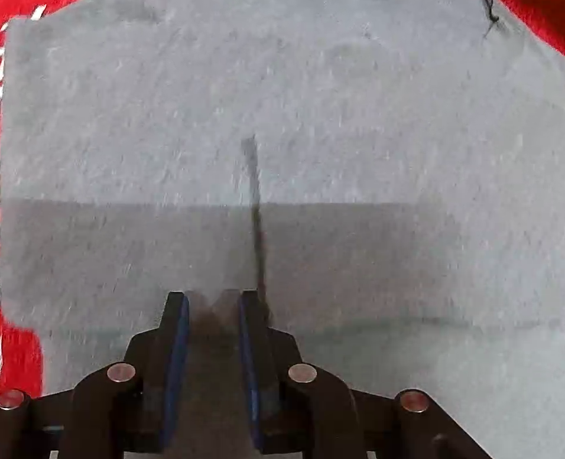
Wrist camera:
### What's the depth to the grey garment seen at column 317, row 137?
roughly 15.1 centimeters

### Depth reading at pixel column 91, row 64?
roughly 14.2 centimeters

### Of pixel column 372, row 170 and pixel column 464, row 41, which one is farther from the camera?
pixel column 464, row 41

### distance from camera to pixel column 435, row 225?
roughly 15.1 centimeters

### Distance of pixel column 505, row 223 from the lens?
roughly 15.8 centimeters

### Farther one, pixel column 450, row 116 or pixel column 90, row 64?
pixel column 450, row 116

